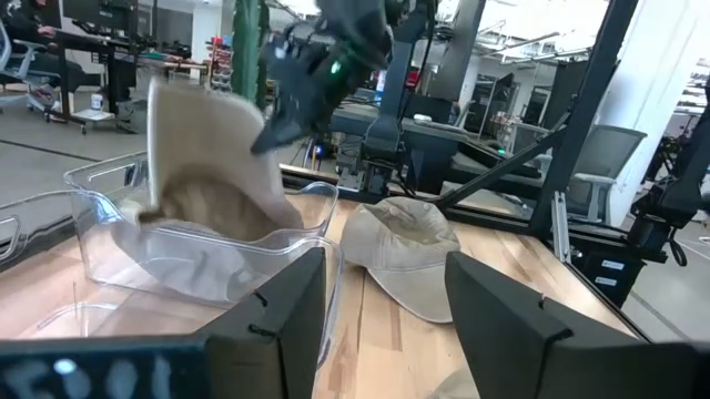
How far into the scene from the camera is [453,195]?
0.571m

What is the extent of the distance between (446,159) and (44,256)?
56.1cm

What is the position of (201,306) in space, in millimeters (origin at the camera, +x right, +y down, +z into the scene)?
(-128, 85, 293)

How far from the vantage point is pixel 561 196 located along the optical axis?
500mm

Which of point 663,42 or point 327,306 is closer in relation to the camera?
point 327,306

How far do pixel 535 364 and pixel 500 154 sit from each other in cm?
64.2

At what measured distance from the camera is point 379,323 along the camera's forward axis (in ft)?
1.037

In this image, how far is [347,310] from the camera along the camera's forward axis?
1.062 ft

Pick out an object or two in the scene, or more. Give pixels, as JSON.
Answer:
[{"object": "crown", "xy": [212, 211]}]

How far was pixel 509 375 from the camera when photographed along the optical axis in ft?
0.237

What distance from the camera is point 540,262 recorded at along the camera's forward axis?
1.505 feet

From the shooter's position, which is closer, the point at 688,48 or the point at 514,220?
the point at 514,220

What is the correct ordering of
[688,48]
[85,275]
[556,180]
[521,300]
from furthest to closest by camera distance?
[688,48] > [556,180] > [85,275] > [521,300]

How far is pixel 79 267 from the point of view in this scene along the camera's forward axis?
31.0cm

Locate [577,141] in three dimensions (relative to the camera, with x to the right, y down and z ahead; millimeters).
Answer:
(295, -83, 479)

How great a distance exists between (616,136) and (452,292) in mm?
1223

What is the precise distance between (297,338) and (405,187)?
0.524 meters

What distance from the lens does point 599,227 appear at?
55.6cm
